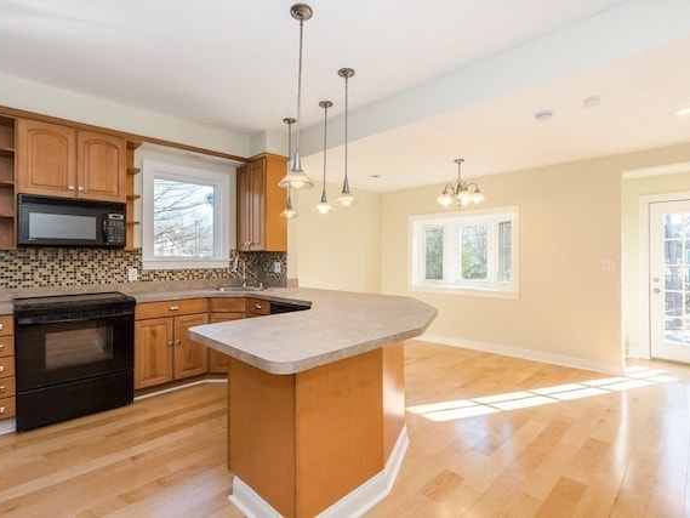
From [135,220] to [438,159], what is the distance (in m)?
3.17

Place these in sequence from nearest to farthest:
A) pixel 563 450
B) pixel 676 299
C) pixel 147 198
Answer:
pixel 563 450, pixel 147 198, pixel 676 299

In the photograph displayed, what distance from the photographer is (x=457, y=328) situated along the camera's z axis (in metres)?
5.10

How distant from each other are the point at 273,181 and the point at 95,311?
205 cm

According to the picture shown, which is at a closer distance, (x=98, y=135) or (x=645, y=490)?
(x=645, y=490)

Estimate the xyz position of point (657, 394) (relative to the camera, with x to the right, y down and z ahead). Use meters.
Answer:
(2.76, 1.20, 3.26)

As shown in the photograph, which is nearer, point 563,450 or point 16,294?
point 563,450

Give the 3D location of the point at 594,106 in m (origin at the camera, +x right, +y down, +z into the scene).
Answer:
(1.74, -1.07, 2.57)

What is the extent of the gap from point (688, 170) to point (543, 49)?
3.13m

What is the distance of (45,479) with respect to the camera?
197cm

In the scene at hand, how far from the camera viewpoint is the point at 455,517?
1.74 metres

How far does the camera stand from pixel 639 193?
444 centimetres

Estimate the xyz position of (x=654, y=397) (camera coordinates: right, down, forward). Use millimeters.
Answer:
(2678, 1199, 3201)

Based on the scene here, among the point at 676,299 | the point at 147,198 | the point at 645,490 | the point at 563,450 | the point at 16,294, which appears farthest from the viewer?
the point at 676,299

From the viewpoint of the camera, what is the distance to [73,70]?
263 centimetres

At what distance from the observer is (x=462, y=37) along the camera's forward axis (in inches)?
87.8

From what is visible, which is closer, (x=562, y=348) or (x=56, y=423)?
(x=56, y=423)

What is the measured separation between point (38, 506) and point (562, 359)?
15.3ft

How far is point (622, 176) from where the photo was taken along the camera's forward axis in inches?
153

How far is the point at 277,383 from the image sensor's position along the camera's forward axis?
1.60 m

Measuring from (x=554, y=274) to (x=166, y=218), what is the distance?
4390 millimetres

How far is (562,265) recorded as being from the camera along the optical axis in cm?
423

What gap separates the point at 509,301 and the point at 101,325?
4.40 meters
